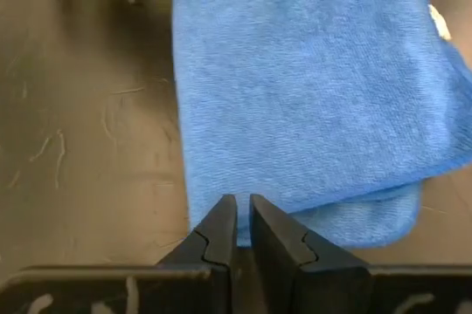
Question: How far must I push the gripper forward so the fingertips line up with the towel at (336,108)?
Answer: 4.4 centimetres

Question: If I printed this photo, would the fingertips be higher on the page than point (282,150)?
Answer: no

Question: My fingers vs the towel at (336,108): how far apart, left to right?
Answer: 4.9 centimetres to the right

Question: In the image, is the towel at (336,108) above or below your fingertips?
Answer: above

